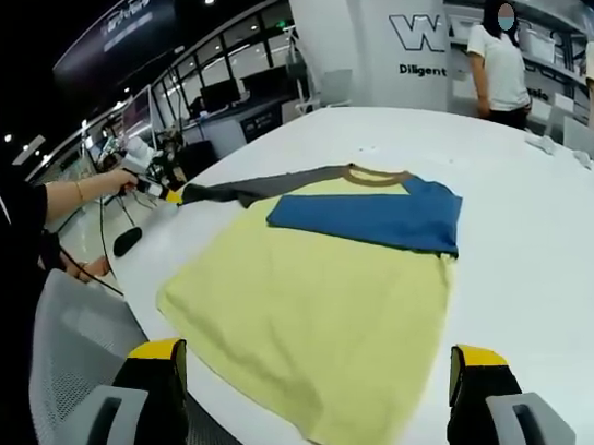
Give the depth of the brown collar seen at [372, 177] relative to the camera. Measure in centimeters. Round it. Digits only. 41
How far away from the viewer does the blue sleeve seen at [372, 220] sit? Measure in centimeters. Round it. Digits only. 31
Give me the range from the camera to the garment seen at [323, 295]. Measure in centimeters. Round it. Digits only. 24
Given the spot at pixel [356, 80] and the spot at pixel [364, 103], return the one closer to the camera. spot at pixel [356, 80]
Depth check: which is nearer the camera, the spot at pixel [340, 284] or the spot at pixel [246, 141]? spot at pixel [340, 284]
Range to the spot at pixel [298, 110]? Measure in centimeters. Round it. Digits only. 232
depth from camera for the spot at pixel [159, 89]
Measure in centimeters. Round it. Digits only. 456
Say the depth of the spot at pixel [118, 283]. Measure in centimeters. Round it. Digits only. 36
